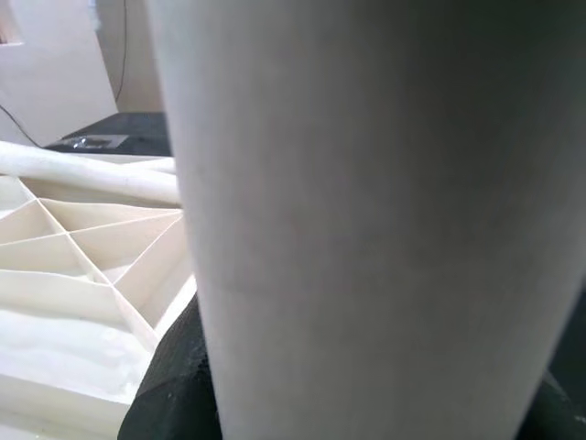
(1) Tell me how far into the scene the spot at x=401, y=136 sits, measured from the camera.
(A) 39 millimeters
(B) 8 millimeters
(C) 14 millimeters
(D) 23 millimeters
Solution: A
(2) Tell me which of the spot at x=360, y=180 and the spot at x=64, y=323 sits nearer to the lens.
(A) the spot at x=64, y=323
(B) the spot at x=360, y=180
Solution: B
(3) which is deeper the spot at x=65, y=329 or the spot at x=16, y=231
(A) the spot at x=16, y=231
(B) the spot at x=65, y=329
Solution: A
(4) Let me know the depth of the spot at x=335, y=62.
(A) 76 millimeters
(B) 38 millimeters
Solution: B
(5) need distance the spot at x=65, y=329 to the spot at x=335, y=62
(A) 385 millimeters
(B) 231 millimeters
Solution: B
